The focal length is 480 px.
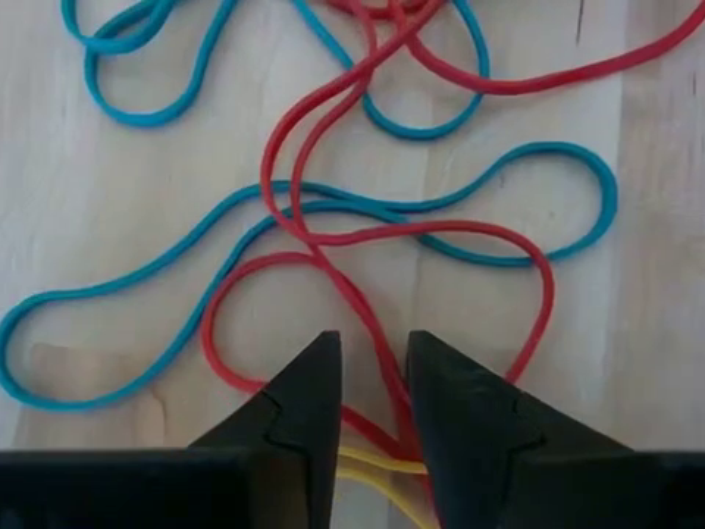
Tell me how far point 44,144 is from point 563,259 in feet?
0.420

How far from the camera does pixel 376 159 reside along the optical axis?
11.5 centimetres

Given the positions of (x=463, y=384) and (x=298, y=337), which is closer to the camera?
(x=463, y=384)

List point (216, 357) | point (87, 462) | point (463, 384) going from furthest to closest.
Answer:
point (216, 357)
point (463, 384)
point (87, 462)

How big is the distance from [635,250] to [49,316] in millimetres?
140

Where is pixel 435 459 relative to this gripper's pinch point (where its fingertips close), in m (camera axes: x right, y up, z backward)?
(0.010, -0.016, 0.022)

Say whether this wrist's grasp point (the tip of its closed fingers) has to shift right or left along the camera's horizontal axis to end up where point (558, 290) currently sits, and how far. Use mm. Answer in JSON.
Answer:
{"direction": "right", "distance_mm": 43}

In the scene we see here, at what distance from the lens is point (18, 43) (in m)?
0.115

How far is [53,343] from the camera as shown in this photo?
0.354ft

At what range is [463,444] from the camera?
0.244 feet

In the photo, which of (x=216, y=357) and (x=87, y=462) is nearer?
(x=87, y=462)

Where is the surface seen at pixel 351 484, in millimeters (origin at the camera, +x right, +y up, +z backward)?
(0, -50, -107)

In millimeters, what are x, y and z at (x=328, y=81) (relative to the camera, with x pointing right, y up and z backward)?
(-6, 45, -117)

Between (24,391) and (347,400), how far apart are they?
0.075 meters

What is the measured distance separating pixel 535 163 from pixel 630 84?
3.2 centimetres

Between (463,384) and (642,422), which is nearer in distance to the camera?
(463,384)

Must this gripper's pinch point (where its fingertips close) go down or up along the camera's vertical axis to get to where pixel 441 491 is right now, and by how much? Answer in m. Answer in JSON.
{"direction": "down", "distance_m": 0.021}

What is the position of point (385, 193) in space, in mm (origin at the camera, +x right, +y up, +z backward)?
(8, 17, -114)

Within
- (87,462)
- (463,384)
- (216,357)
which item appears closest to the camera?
(87,462)

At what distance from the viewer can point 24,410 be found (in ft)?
0.348

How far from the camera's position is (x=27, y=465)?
1.32 inches

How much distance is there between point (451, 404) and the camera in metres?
0.078

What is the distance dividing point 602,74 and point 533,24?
2.1 centimetres

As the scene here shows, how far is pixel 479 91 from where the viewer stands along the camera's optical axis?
0.379 feet

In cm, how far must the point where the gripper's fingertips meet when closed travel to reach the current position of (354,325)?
0.8

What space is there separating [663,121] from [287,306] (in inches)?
4.01

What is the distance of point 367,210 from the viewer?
112 millimetres
